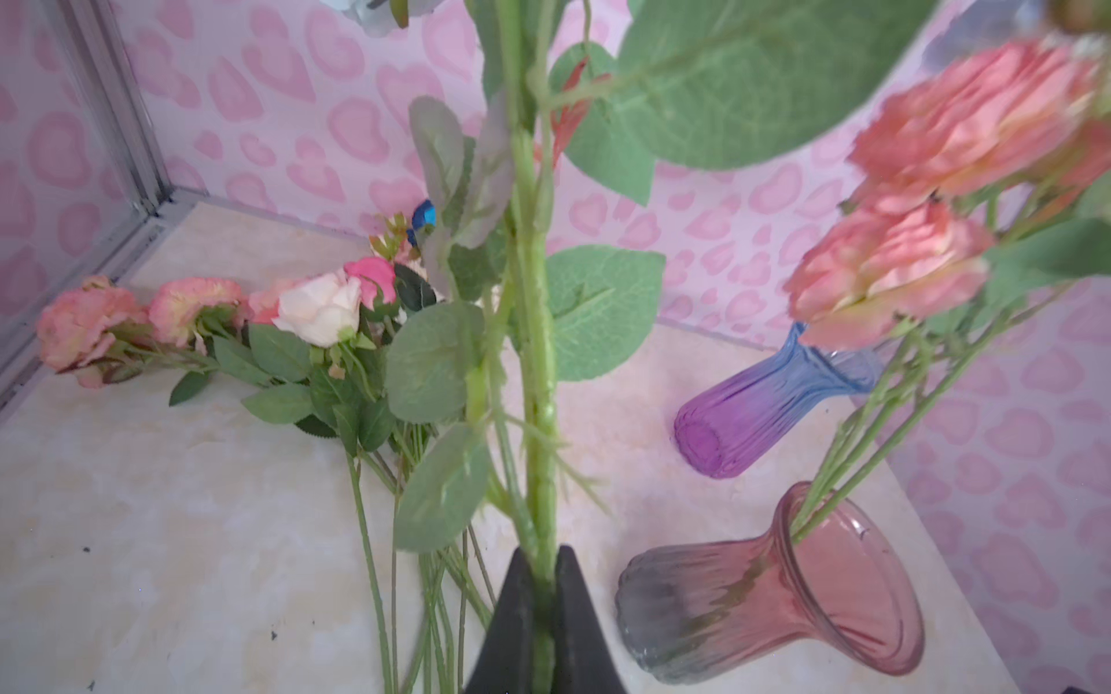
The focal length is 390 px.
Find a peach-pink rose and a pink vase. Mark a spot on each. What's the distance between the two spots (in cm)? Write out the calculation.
Peach-pink rose: at (889, 266), depth ≈ 15.7 cm
Pink vase: at (715, 603), depth ≈ 29.3 cm
Offset across the image ≈ 21.2 cm
Depth offset = 29.3 − 15.7 = 13.6 cm
Straight-line distance = √(offset across the image² + depth offset²) = √(21.2² + 13.6²) = 25.2 cm
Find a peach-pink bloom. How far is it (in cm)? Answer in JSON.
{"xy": [187, 295], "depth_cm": 34.8}
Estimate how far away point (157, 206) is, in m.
0.490
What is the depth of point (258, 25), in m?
0.394
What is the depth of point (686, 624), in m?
0.312
